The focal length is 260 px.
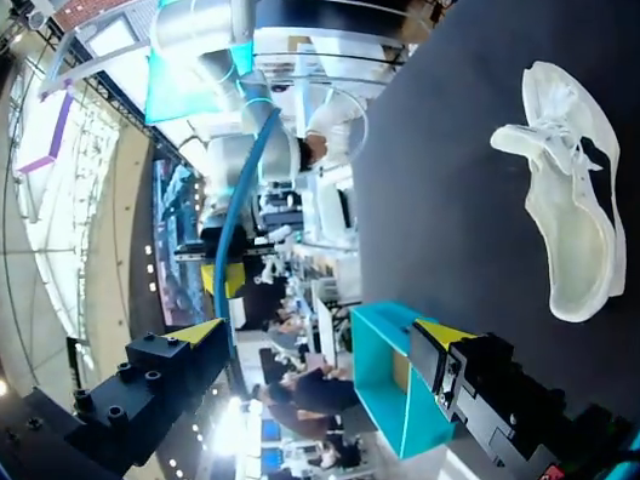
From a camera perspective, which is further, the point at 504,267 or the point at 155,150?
the point at 155,150

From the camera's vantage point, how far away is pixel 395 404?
62.7 centimetres

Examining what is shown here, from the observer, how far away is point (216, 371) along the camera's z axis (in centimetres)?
9.2

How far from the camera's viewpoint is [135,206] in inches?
191.13

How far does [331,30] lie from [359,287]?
2424mm

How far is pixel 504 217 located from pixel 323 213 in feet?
4.848

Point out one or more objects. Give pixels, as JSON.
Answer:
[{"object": "shoe", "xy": [571, 222]}]

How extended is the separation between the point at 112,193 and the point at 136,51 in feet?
14.208

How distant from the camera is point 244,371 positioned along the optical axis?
6028 mm

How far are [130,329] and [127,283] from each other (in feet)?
3.575

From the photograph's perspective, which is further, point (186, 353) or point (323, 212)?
point (323, 212)

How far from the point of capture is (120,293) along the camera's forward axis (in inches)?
169.16

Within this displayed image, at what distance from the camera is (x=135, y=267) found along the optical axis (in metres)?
4.827

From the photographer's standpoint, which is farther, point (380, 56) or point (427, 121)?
point (380, 56)

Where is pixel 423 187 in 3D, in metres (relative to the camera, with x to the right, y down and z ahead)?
(0.241, -0.120, 0.553)

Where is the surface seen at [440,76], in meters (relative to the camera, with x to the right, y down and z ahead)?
(0.250, -0.333, 0.408)

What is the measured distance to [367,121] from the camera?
2.666 ft

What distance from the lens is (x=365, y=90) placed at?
1944 millimetres
